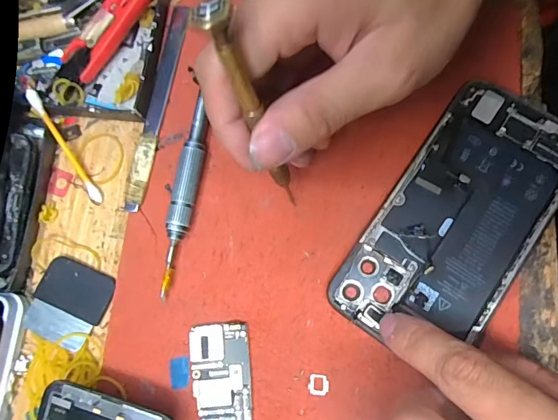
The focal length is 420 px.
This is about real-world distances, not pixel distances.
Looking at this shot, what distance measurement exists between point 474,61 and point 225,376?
0.213m

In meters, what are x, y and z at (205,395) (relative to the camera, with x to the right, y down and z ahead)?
(-0.036, 0.090, 0.204)

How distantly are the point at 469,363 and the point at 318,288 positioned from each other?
0.082m

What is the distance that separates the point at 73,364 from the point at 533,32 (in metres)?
0.308

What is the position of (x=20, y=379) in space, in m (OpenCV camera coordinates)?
(-0.136, 0.089, 0.222)

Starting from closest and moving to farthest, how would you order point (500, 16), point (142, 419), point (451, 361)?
point (451, 361) → point (142, 419) → point (500, 16)

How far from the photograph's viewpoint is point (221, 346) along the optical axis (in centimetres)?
20.9

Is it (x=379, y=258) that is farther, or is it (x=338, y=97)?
(x=379, y=258)

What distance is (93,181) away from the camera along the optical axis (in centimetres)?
24.0

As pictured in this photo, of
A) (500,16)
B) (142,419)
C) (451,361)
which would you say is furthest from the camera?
(500,16)

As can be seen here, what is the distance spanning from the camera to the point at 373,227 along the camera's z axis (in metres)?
0.215

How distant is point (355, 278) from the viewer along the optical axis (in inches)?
8.28

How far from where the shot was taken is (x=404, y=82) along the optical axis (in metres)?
0.158

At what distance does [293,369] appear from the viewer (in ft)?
0.678

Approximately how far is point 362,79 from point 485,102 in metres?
0.098

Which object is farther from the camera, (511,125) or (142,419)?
(511,125)

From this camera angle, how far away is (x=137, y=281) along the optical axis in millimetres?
224

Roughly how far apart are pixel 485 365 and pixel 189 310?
0.455 feet

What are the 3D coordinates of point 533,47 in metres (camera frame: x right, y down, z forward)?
(0.143, -0.091, 0.233)

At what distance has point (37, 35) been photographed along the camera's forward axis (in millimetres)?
249

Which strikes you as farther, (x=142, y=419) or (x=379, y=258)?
(x=379, y=258)

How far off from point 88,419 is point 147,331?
0.150 feet

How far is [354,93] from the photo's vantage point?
0.521 feet
